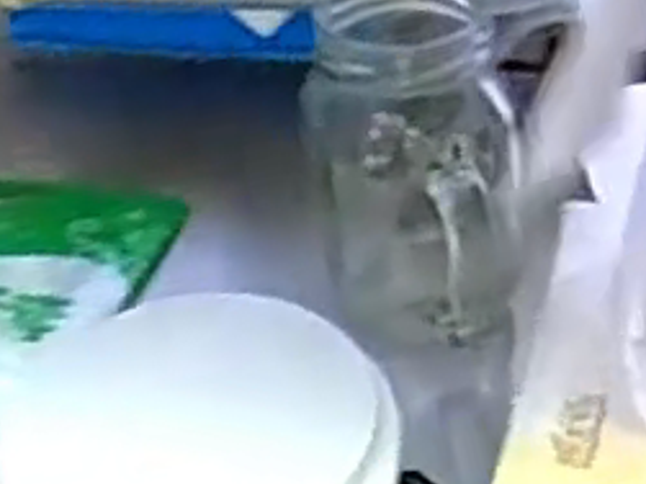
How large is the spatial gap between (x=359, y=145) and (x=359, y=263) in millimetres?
57

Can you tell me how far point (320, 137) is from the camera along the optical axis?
568mm

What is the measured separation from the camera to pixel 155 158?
0.835 metres

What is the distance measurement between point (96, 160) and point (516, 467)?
41.1 cm

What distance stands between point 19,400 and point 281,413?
4.27 inches

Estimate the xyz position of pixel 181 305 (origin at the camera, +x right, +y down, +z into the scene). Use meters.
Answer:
(-0.058, 0.026, 0.605)

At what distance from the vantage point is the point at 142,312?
0.608 meters

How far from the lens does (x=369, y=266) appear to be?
60.4 centimetres

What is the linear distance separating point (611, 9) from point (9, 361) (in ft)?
1.145

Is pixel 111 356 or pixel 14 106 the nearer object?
pixel 111 356

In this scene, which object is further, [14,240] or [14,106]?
[14,106]

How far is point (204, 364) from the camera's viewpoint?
0.574 meters

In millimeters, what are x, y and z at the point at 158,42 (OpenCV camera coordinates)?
(-87, -105, 791)

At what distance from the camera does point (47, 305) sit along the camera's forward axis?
0.626 metres

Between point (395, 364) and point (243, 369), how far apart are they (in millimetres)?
70

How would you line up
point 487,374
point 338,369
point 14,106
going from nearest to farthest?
point 338,369 → point 487,374 → point 14,106

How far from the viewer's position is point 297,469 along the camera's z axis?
51.6 cm

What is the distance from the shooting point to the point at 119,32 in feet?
2.620

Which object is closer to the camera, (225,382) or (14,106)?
(225,382)

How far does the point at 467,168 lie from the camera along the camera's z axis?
0.544 meters

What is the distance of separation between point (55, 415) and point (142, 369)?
0.127 feet

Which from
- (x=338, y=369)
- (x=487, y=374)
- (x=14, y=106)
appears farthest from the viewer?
(x=14, y=106)

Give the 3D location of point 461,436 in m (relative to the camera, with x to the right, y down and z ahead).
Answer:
(0.057, 0.080, 0.601)
